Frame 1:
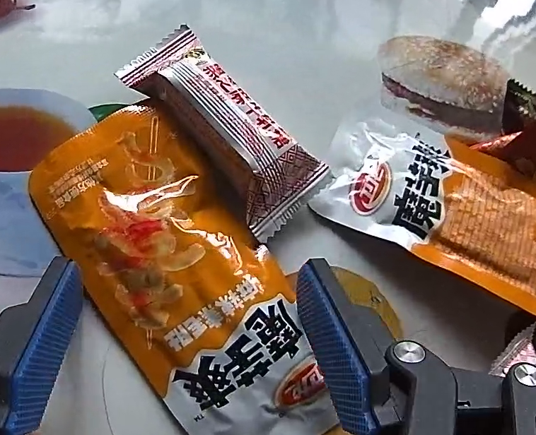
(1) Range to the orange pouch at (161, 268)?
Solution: 0.118 metres
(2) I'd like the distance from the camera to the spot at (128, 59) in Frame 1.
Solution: 0.146 metres
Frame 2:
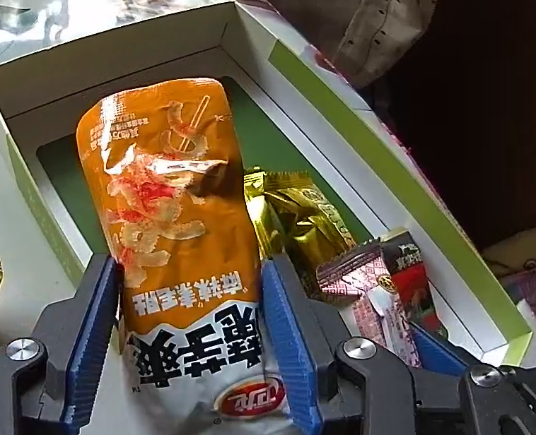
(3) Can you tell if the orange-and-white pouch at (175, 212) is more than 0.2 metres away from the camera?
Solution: No
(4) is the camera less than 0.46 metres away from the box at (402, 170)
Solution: Yes
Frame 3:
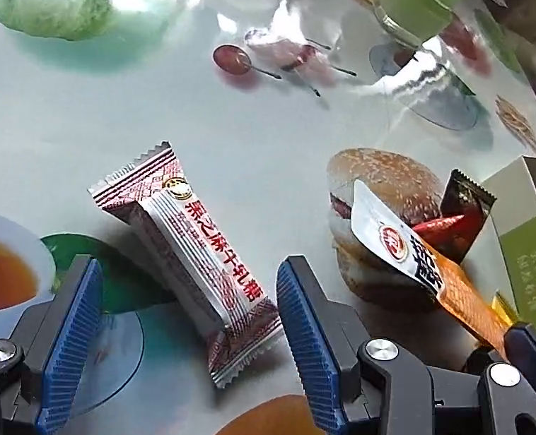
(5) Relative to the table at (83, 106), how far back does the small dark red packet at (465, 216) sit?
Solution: 0.050 metres
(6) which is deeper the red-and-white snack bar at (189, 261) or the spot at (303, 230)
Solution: The spot at (303, 230)
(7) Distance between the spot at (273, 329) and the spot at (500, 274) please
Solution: 0.169 metres
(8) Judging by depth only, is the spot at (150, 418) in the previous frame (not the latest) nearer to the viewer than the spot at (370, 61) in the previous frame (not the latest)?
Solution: Yes
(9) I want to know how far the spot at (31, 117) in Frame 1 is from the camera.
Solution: 0.130 metres
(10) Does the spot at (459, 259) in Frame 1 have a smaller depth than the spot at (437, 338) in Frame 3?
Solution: Yes
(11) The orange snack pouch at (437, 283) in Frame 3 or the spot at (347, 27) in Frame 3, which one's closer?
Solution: The orange snack pouch at (437, 283) in Frame 3
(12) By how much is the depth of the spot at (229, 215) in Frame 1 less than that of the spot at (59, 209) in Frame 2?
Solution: 0.034 metres
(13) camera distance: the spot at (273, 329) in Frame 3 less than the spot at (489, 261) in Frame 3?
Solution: Yes
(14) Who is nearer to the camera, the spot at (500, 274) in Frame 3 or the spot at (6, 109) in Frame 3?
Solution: The spot at (6, 109) in Frame 3
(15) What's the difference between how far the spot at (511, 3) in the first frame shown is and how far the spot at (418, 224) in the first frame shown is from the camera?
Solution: 0.082 metres
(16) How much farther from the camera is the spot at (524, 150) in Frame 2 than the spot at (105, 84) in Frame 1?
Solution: 0.605 metres
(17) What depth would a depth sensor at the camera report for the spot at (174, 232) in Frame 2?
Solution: 0.117 metres
